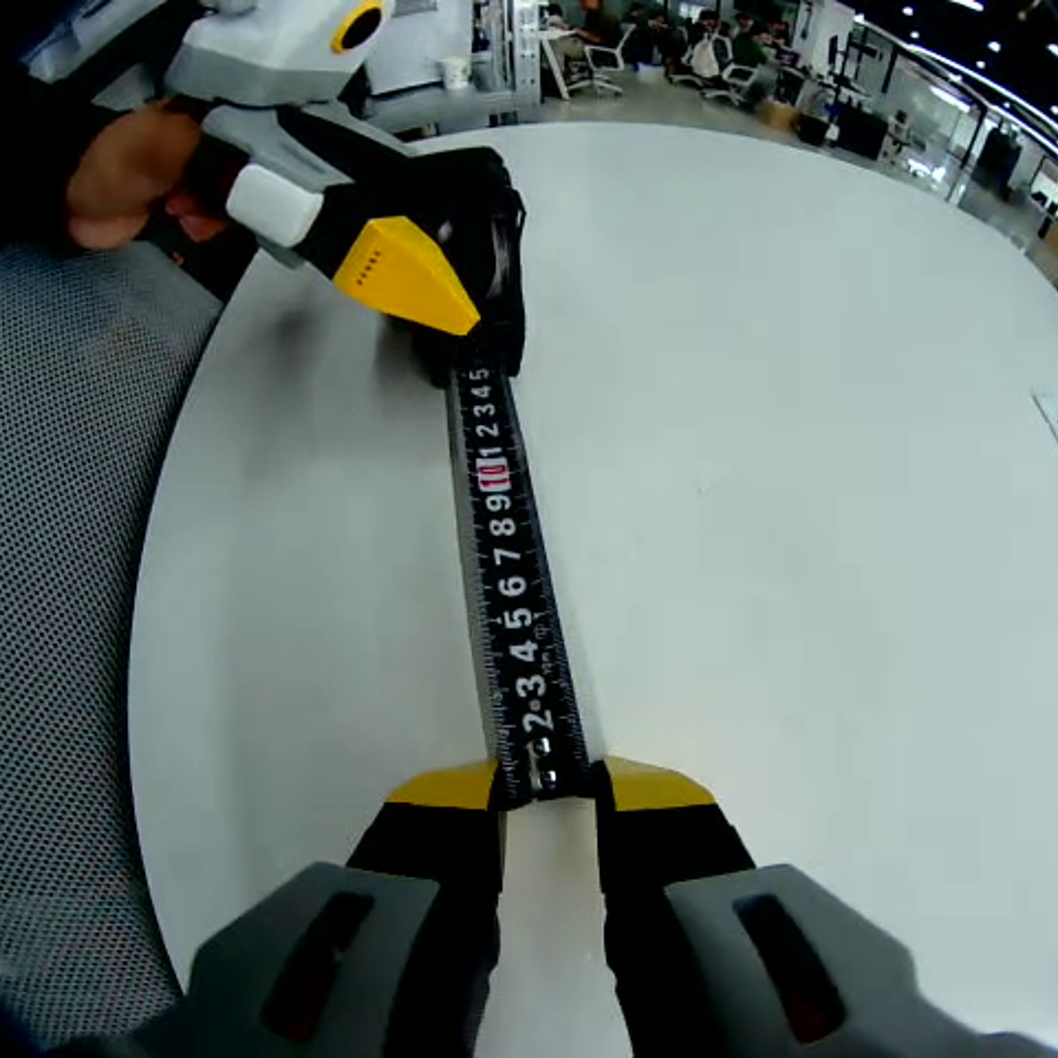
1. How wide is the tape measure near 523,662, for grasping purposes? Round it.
1 in
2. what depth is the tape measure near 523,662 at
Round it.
5 in
